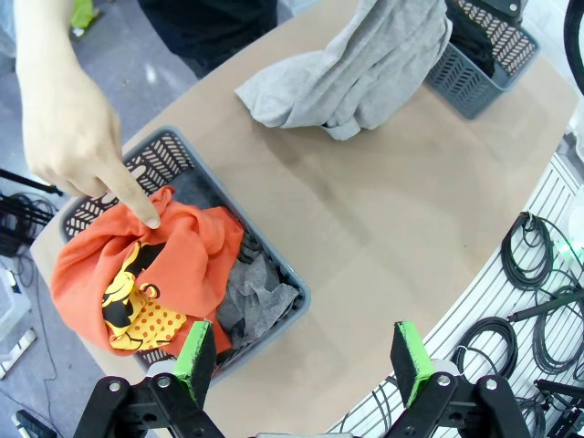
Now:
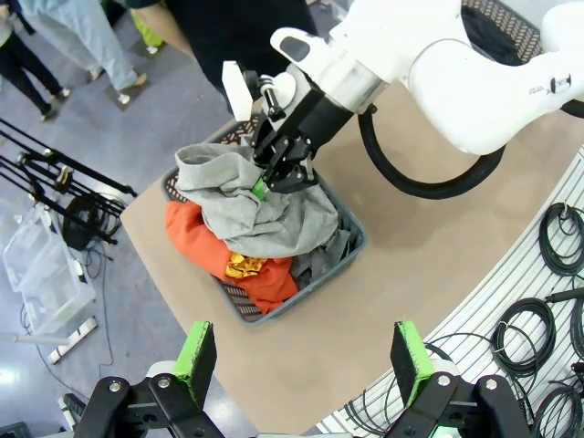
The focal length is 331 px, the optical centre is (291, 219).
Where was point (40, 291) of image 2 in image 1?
out of view
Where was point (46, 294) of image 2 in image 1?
out of view
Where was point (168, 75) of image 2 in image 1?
[94, 59]
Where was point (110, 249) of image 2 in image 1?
hidden
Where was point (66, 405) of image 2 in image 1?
[19, 422]
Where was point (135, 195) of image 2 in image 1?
[61, 194]
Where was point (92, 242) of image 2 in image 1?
[22, 247]
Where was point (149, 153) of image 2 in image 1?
hidden
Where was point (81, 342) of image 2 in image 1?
[23, 356]
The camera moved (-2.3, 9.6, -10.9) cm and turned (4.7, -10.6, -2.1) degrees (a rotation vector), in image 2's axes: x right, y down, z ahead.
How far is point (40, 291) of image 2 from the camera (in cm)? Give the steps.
Same point in image 1: out of view, so can't triangulate
Estimated depth ≈ 167.3 cm
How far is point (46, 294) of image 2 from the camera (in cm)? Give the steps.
Same point in image 1: out of view, so can't triangulate
Estimated depth ≈ 166.4 cm
